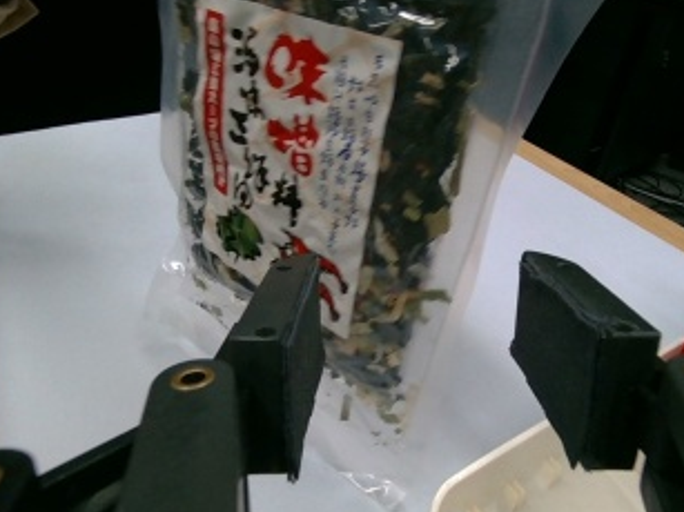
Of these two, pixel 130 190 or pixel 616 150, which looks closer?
pixel 130 190

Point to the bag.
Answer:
[319, 190]

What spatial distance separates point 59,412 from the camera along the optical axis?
278 mm

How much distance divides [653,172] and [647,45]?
31.77 inches

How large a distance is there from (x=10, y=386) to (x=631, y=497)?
34.7 centimetres

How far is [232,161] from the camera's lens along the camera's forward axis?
0.213 meters

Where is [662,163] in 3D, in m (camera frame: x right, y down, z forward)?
(1.389, -0.401, 1.988)

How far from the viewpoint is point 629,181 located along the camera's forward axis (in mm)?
1856

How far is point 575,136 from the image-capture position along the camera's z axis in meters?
1.563

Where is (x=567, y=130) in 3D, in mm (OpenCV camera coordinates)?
(757, -424, 1572)

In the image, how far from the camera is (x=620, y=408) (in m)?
0.070

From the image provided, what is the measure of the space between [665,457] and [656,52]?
1.676m

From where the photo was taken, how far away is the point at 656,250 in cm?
40.5

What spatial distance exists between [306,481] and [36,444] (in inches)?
5.64

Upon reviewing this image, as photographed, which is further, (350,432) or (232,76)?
(350,432)

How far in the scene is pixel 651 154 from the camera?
1.861 meters

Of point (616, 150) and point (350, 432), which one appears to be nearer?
point (350, 432)

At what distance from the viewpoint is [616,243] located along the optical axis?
41.2 centimetres
